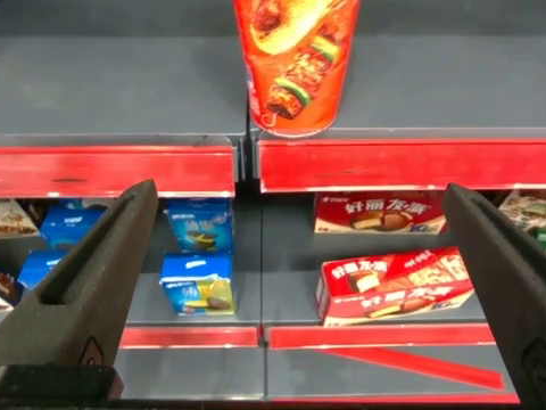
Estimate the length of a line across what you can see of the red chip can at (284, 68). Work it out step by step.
Actual size ≈ 6.6 cm
Edge pixels: (247, 68), (347, 68)
Apparent size = 347 - 247 = 100 px
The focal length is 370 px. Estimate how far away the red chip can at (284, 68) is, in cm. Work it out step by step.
Depth = focal length · actual size / apparent size = 370 · 6.6 / 100 = 24.4 cm
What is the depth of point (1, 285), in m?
0.573
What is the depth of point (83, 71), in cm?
32.4
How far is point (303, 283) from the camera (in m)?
0.625
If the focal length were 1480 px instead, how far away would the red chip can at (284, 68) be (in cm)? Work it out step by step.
Depth = focal length · actual size / apparent size = 1480 · 6.6 / 100 = 97.7 cm
